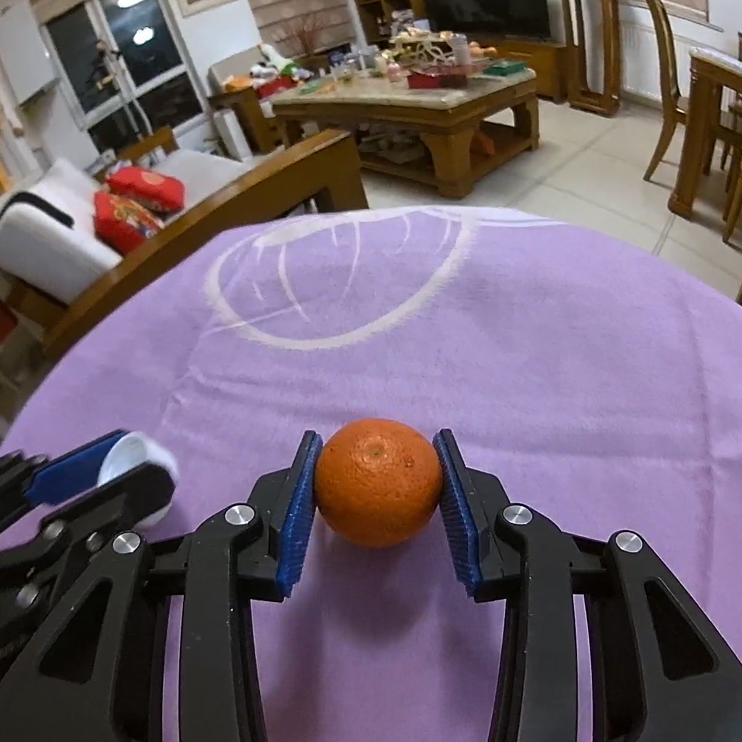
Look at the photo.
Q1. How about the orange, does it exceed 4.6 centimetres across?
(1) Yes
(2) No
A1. (2) No

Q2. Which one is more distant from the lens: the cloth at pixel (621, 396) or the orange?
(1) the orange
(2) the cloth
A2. (2) the cloth

